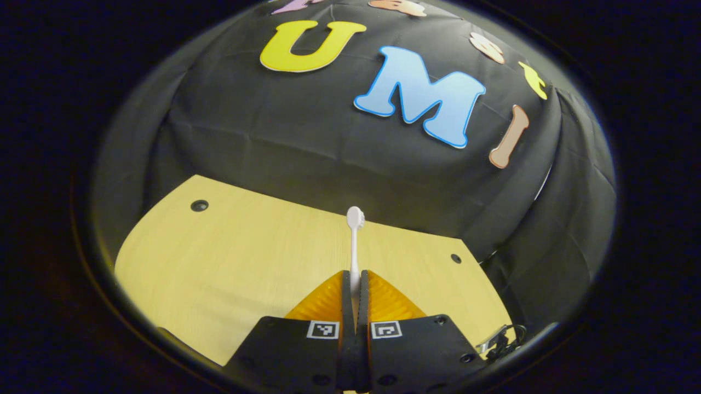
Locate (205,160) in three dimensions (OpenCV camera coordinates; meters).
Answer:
(-0.609, -0.181, 0.519)

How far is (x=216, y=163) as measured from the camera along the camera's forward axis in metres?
0.531

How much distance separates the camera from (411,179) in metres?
0.551

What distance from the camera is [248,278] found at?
0.261 m

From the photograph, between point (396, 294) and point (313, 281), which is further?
point (313, 281)

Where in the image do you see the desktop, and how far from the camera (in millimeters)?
(235, 251), 302 millimeters

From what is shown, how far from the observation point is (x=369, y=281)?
12.6 cm

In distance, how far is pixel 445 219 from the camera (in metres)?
0.620

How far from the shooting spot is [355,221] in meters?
0.173

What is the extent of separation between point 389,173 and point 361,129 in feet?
0.593

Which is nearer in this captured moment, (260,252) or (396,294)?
(396,294)

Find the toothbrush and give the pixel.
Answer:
[354,241]

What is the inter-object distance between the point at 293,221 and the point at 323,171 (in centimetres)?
21.1

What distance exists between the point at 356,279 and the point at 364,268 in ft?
0.940

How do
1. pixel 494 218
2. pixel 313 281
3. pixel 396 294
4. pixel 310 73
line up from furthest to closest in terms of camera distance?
1. pixel 494 218
2. pixel 310 73
3. pixel 313 281
4. pixel 396 294

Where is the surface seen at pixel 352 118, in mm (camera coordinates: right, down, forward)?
(5, -278, 478)

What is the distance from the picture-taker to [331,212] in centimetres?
61.9

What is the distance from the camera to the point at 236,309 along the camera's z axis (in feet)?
0.619

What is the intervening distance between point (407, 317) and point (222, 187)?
62.4cm
